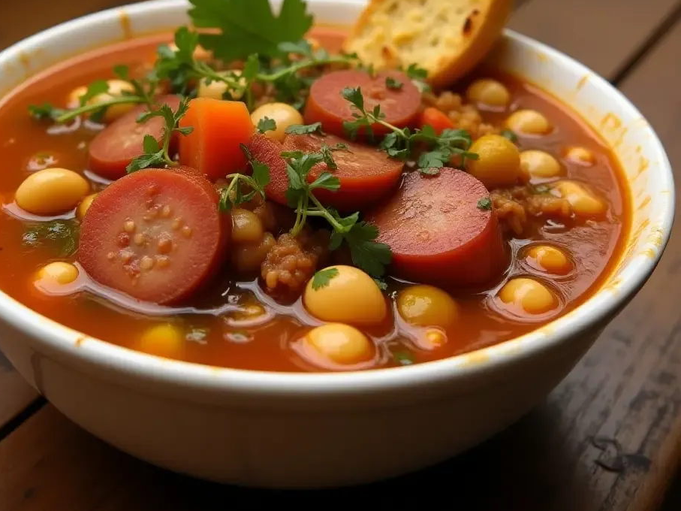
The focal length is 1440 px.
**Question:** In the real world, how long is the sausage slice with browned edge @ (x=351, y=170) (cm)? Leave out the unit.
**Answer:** 2.9

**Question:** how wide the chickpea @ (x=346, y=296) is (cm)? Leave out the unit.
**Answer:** 1.1

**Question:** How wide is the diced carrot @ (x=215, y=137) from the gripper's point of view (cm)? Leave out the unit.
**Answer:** 1.5

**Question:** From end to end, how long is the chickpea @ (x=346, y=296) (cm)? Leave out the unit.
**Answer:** 1.5

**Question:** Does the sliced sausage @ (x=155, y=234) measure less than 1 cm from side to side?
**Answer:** Nope.

